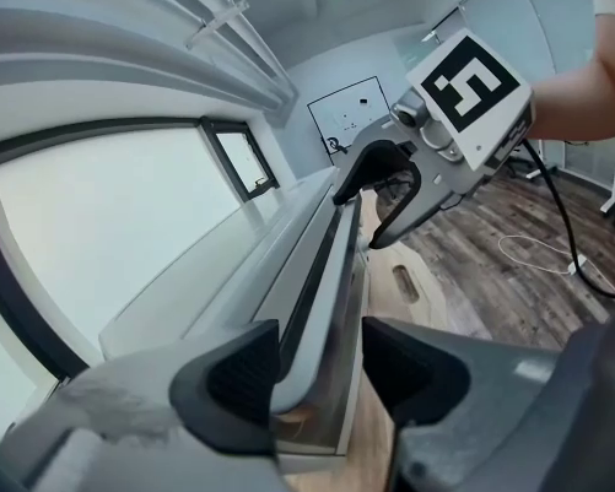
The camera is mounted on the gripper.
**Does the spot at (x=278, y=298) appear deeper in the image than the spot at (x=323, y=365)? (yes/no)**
Yes

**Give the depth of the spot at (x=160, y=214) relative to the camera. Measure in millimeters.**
About 927 millimeters

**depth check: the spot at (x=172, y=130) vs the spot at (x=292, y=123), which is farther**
The spot at (x=292, y=123)

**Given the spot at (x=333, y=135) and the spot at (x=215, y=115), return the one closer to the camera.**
The spot at (x=215, y=115)

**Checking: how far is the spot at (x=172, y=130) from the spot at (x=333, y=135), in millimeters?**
About 2243 millimeters

